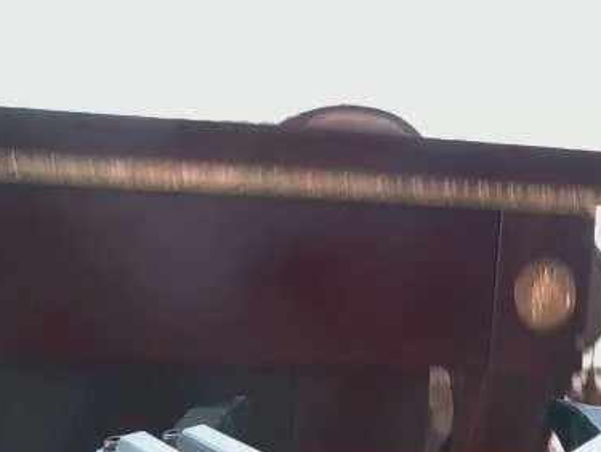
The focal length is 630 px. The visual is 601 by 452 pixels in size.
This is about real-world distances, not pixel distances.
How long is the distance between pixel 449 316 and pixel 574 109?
1.53 m

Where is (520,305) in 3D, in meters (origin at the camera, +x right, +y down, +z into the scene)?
(0.144, 0.052, 0.396)

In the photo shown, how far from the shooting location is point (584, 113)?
1712 mm

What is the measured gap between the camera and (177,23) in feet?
8.30

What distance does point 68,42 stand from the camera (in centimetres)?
256.4

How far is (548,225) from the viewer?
0.39m

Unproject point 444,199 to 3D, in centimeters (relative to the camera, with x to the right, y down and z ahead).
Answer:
(9.1, -1.7, 38.8)

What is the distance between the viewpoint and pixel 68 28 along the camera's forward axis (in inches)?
100.87

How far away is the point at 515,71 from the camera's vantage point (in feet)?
5.63

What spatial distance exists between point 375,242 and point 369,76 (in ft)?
4.38

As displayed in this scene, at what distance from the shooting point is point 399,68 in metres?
1.69

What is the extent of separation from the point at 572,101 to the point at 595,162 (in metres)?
1.49

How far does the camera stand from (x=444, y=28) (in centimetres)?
173.1

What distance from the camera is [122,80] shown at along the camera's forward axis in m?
2.56

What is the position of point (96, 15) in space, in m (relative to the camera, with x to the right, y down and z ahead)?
(-0.771, -0.807, 2.557)

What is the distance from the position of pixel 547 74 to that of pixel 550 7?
0.19m
